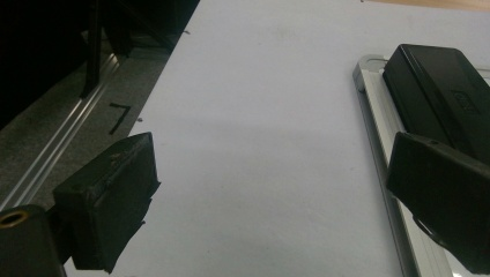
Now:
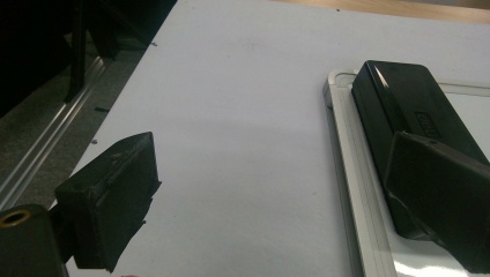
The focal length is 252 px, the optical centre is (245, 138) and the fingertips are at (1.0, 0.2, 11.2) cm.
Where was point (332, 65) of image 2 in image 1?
[360, 52]
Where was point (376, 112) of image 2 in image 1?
[412, 92]
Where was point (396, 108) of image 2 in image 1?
[433, 87]
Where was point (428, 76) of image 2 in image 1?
[463, 59]
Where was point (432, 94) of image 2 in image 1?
[469, 74]
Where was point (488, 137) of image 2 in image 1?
out of view
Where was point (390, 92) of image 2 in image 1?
[426, 73]
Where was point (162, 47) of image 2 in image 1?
[194, 36]
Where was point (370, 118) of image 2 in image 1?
[403, 99]
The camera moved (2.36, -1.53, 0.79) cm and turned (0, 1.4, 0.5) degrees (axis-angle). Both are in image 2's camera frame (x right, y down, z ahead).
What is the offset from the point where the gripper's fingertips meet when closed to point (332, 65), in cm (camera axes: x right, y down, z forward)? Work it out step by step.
Match in image 1: (360, 52)
Lens distortion: small
With the camera's turn undone = (360, 52) rotated by (0, -1.4, -0.5) degrees = (352, 52)
Shift in x = 352 - 332 = 20 px
Pixels from centre = 352 - 245 = 107 px
Depth = (focal length * move right - pixels from centre * move ahead) / shift = (252 * 2.36 - 107 * 0.79) / 20 = (594.72 - 84.53) / 20 = 510.19 / 20 = 25.5 cm
Right of the camera = (x - centre x) * depth / focal length = (332 - 245) * 25.5 / 252 = 8.8 cm
Down from the camera = (y - centre y) * depth / focal length = (65 - 138) * 25.5 / 252 = -7.4 cm
Offset = (right, down, depth) - fingertips = (8.8, -7.4, 25.5) - (1.0, 0.2, 11.2) = (7.8, -7.6, 14.3) cm
Between the fingers? no
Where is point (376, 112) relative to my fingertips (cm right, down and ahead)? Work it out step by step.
Match in image 1: (412, 92)
Lens distortion: small
With the camera's turn undone = (412, 92) rotated by (0, -1.4, -0.5) degrees = (403, 91)
Shift in x = 403 - 376 = 27 px
Pixels from centre = 403 - 245 = 158 px
Depth = (focal length * move right - pixels from centre * move ahead) / shift = (252 * 2.36 - 158 * 0.79) / 27 = (594.72 - 124.82) / 27 = 469.9 / 27 = 17.4 cm
Right of the camera = (x - centre x) * depth / focal length = (376 - 245) * 17.4 / 252 = 9.0 cm
Down from the camera = (y - centre y) * depth / focal length = (112 - 138) * 17.4 / 252 = -1.8 cm
Offset = (right, down, depth) - fingertips = (9.0, -1.8, 17.4) - (1.0, 0.2, 11.2) = (8.0, -2.0, 6.2) cm
Between the fingers? no
